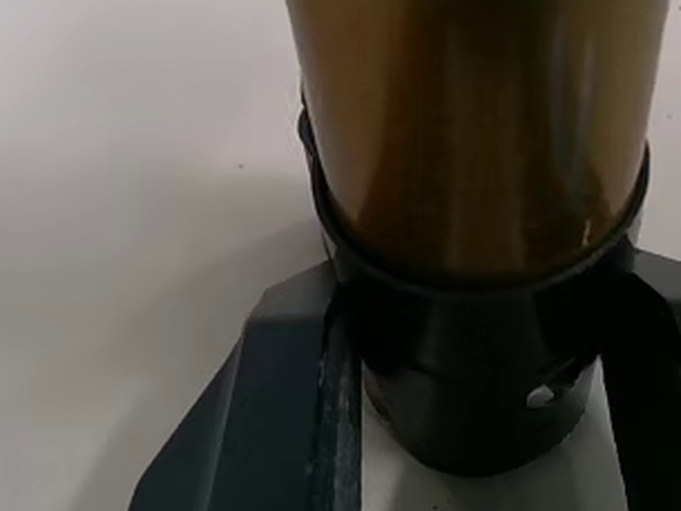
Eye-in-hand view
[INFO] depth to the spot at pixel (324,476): 64 millimeters
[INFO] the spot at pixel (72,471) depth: 101 millimeters
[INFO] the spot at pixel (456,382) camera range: 84 millimeters
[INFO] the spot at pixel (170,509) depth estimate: 64 millimeters
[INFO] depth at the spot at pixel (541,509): 95 millimeters
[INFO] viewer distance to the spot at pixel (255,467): 64 millimeters
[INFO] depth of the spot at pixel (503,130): 62 millimeters
